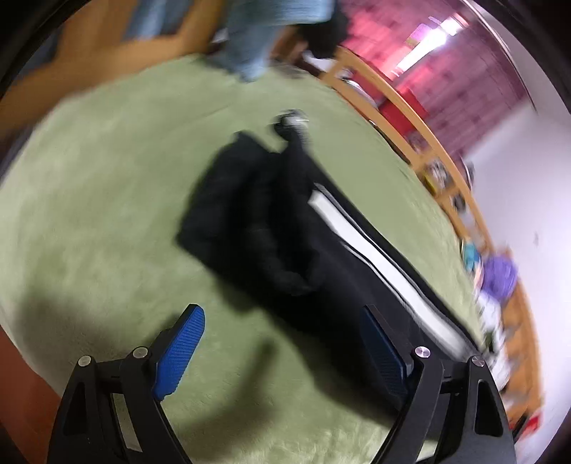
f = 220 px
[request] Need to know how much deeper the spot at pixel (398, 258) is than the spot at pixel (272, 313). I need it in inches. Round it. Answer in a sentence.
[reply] Depth difference is 5 inches.
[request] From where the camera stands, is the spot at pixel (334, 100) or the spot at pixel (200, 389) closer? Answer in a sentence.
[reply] The spot at pixel (200, 389) is the nearer one.
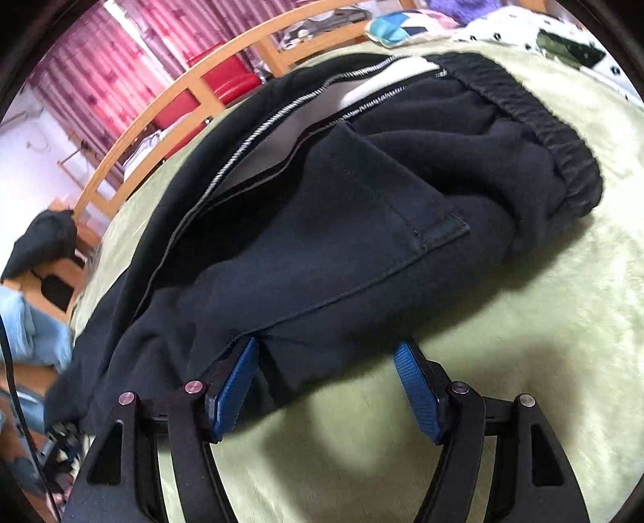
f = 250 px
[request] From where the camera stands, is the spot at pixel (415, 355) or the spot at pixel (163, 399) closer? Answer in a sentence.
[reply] The spot at pixel (163, 399) is the nearer one.
